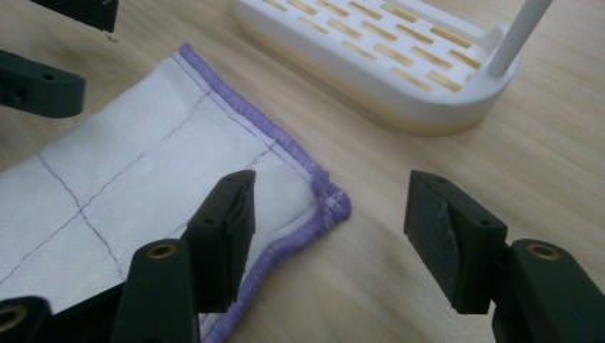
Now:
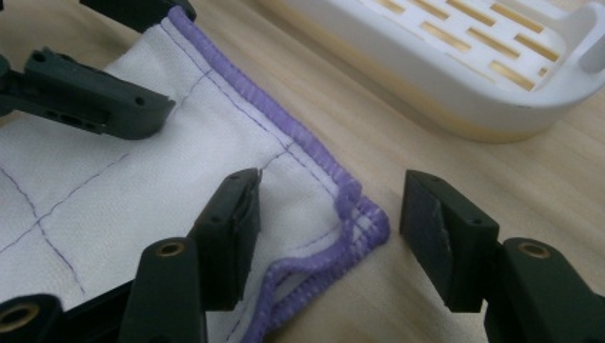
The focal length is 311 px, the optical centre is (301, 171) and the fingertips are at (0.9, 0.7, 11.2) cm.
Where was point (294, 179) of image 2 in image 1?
[277, 170]
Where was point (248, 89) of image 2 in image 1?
[240, 104]
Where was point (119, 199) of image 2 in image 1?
[139, 190]
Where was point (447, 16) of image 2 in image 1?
[395, 38]
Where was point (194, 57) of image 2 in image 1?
[198, 81]
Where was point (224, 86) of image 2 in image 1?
[221, 102]
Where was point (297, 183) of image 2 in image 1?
[279, 173]
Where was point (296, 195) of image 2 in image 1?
[280, 181]
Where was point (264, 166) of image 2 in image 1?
[253, 162]
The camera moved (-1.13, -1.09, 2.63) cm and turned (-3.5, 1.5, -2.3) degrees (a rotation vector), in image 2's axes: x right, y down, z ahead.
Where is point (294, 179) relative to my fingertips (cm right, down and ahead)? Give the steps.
Same point in image 1: (277, 170)
Lens distortion: small
Corrected for the turn = (277, 170) rotated by (3.5, -1.5, 2.3) degrees = (269, 150)
Shift in y = 150 - 179 = -29 px
Pixels from centre = 150 - 171 = -21 px
Depth = (focal length · move down - pixels from centre · move ahead) / shift = (311 · (-1.09) - (-21) · 2.63) / (-29) = (-338.99 - (-55.23)) / (-29) = -283.76 / (-29) = 9.8 cm
Right of the camera = (x - centre x) · depth / focal length = (294 - 301) · 9.8 / 311 = -0.2 cm
Down from the camera = (y - centre y) · depth / focal length = (179 - 171) · 9.8 / 311 = 0.3 cm
Offset = (right, down, depth) - fingertips = (-0.2, 0.3, 9.8) - (0.9, 0.7, 11.2) = (-1.1, -0.4, -1.4) cm
Is that point where the fingertips would close? yes
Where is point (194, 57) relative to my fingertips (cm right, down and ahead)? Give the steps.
Same point in image 1: (198, 81)
Lens distortion: small
Corrected for the turn = (198, 81) rotated by (3.5, -1.5, 2.3) degrees = (191, 55)
Shift in x = 191 - 194 = -3 px, too small to triangulate
Depth ≈ 11.2 cm
Right of the camera = (x - centre x) · depth / focal length = (194 - 301) · 11.2 / 311 = -3.9 cm
Down from the camera = (y - centre y) · depth / focal length = (57 - 171) · 11.2 / 311 = -4.1 cm
Offset = (right, down, depth) - fingertips = (-3.9, -4.1, 11.2) - (0.9, 0.7, 11.2) = (-4.8, -4.8, 0.0) cm
Is that point where the fingertips would close? no
